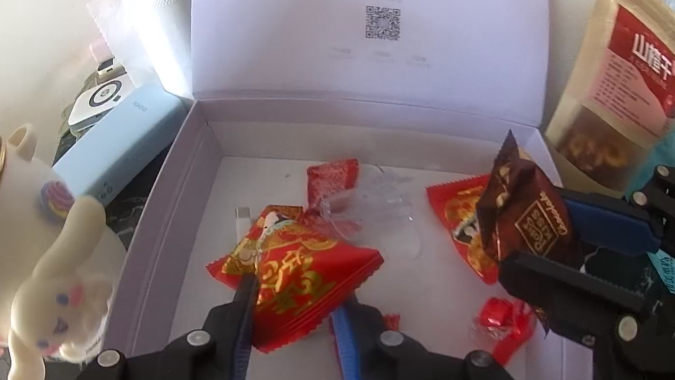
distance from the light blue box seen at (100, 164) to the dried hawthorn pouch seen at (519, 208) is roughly 25 cm
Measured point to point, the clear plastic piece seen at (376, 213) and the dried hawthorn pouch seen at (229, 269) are 10 cm apart.
